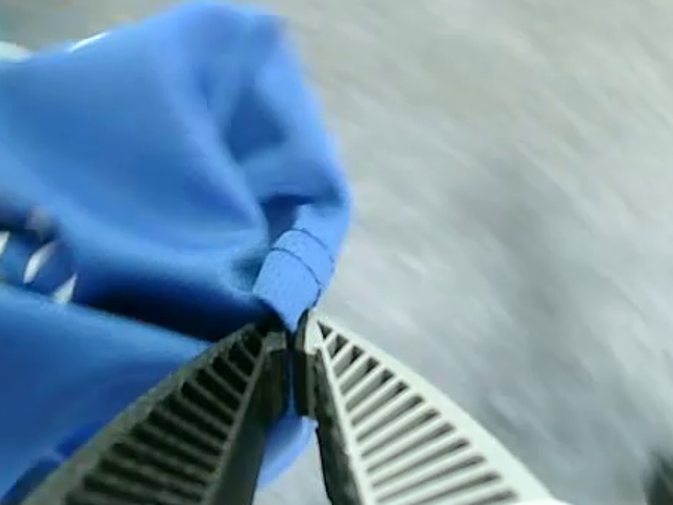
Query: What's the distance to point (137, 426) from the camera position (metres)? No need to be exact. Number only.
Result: 0.10
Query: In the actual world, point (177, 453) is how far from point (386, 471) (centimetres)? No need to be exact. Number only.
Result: 3
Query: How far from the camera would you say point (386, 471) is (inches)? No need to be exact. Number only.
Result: 4
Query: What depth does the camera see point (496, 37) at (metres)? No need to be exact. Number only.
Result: 0.31
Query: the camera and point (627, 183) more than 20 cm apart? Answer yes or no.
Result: yes
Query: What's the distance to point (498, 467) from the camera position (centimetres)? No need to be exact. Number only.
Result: 9
